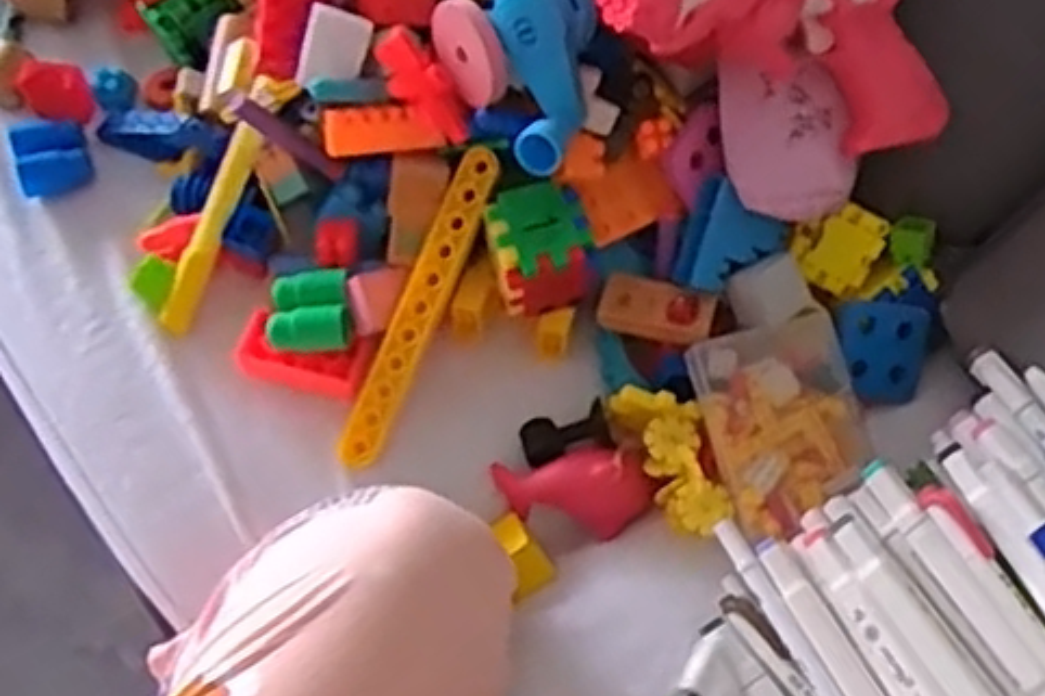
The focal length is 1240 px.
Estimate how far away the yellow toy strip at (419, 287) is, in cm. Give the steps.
Edges: (490, 148), (350, 469)
True size: about 18.5 cm
Size in the image = sqrt((490 - 350)^2 + (469 - 148)^2) = 350 px
Distance = focal length * true size / size in the image = 1240 * 18.5 / 350 = 65.5 cm
